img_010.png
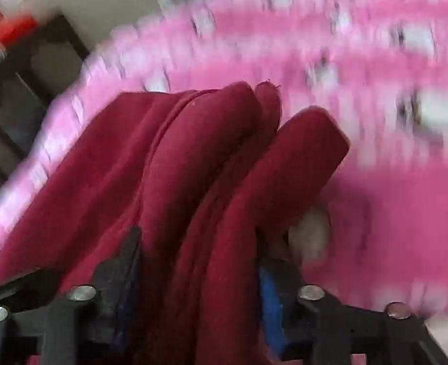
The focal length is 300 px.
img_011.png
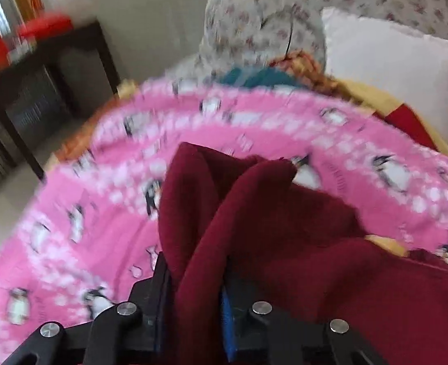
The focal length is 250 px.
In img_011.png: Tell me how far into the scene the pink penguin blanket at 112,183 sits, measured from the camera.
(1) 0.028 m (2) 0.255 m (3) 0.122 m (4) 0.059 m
2
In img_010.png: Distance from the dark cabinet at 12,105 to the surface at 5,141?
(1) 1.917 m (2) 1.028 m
2
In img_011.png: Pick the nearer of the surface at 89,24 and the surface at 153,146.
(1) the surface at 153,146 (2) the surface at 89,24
1
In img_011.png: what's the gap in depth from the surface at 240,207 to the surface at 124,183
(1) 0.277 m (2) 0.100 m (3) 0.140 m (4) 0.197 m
3
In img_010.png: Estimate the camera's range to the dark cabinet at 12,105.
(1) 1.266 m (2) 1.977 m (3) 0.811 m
2
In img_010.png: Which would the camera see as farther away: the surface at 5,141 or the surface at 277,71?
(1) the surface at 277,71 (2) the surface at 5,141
2
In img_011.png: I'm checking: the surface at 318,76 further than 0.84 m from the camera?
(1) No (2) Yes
1
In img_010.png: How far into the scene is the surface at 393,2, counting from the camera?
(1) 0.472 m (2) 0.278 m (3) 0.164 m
2
